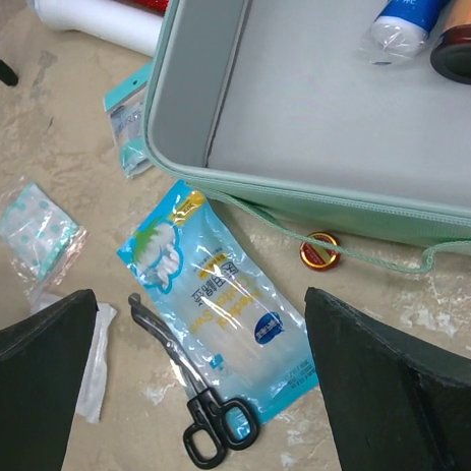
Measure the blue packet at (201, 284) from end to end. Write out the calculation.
True size ≈ 17.3 cm
Edges: (147, 218), (294, 399)
Apparent size = √((294 - 147)² + (399 - 218)²) = 233 px
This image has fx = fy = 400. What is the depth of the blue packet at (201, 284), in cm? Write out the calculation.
Distance = focal length · true size / apparent size = 400 · 17.3 / 233 = 29.7 cm
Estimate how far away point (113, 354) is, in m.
0.340
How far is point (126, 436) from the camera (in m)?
0.323
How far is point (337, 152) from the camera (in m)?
0.264
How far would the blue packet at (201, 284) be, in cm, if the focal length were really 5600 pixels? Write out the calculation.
Distance = focal length · true size / apparent size = 5600 · 17.3 / 233 = 415.8 cm
